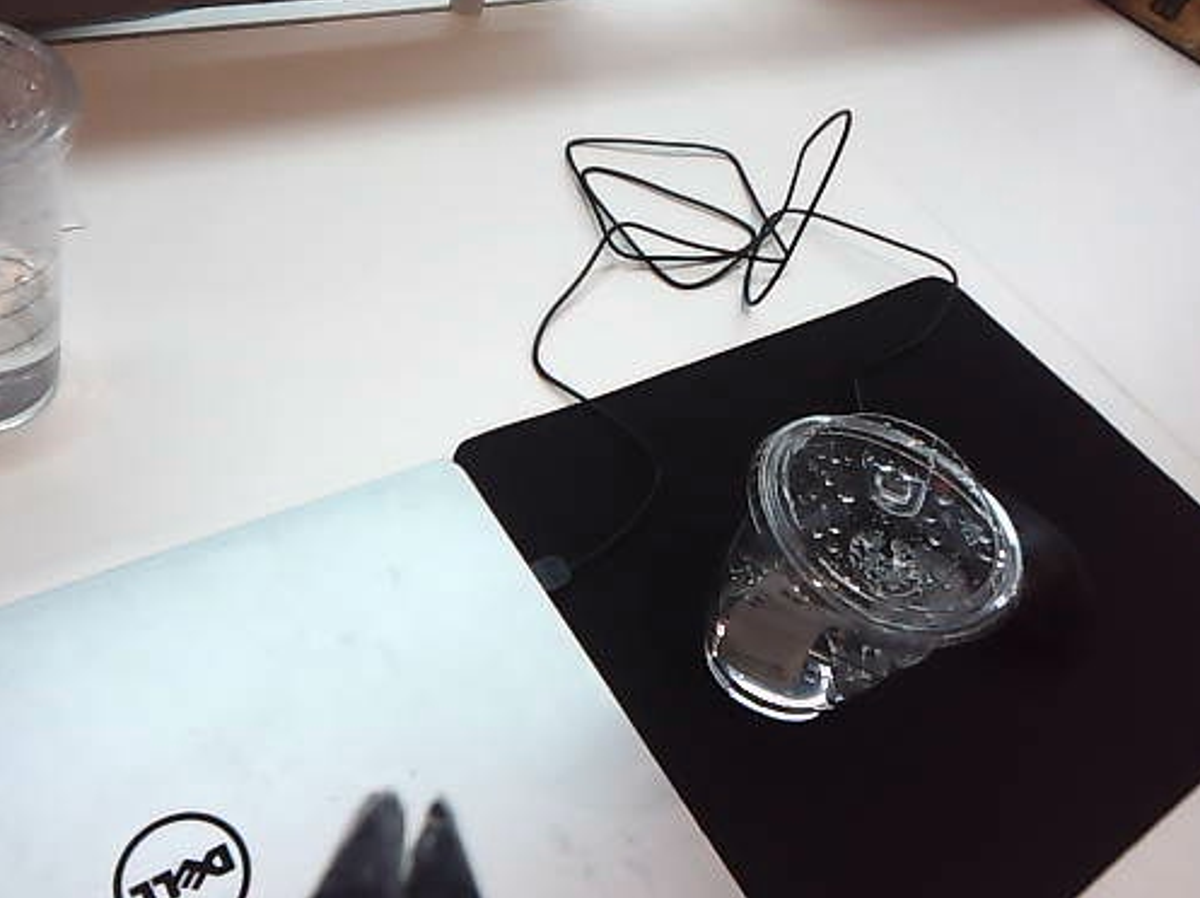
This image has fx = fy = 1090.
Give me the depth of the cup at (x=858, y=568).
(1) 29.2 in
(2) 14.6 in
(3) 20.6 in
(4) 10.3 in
(2) 14.6 in

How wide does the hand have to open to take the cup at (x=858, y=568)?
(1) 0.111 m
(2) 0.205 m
(1) 0.111 m

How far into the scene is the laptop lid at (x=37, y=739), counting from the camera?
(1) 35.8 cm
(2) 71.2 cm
(1) 35.8 cm

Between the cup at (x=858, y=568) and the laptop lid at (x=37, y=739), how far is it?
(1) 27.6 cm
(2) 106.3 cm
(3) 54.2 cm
(1) 27.6 cm

